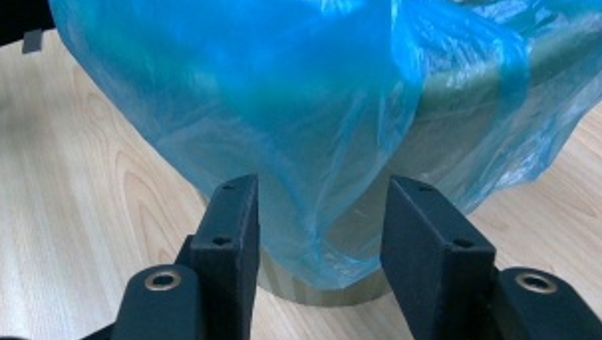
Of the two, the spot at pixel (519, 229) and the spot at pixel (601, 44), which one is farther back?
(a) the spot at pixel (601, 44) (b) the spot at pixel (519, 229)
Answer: b
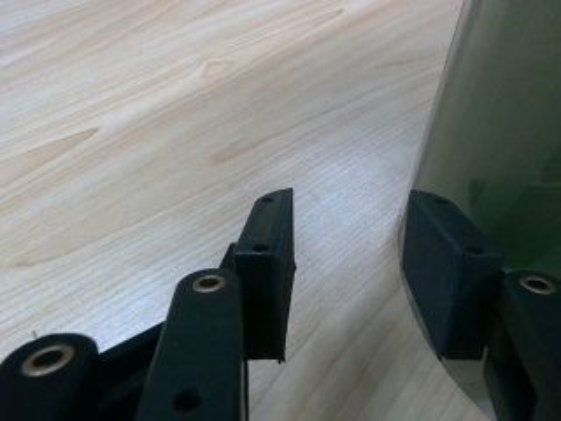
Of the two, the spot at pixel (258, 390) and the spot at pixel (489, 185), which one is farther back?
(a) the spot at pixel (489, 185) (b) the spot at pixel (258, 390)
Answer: b
